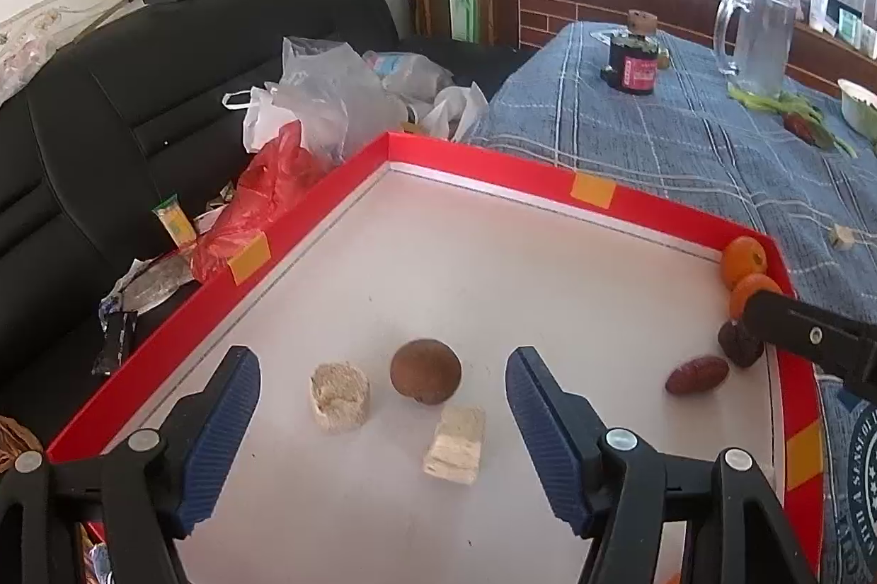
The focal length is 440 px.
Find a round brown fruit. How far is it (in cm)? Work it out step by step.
Pixel: (424, 367)
Edge pixels: (415, 398), (437, 340)
Size in the image = sqrt((437 - 415)^2 + (398 - 340)^2) = 62 px
Physical size ≈ 2.2 cm
Depth = focal length * physical size / size in the image = 440 * 2.2 / 62 = 15.6 cm
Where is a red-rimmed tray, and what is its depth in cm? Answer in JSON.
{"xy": [334, 558], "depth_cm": 10.9}
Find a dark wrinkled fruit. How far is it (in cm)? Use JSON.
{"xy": [699, 373], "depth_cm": 13.8}
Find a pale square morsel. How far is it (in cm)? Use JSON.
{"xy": [456, 450], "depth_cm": 11.7}
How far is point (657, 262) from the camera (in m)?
0.20
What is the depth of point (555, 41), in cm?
52.3
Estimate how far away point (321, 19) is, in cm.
104.8
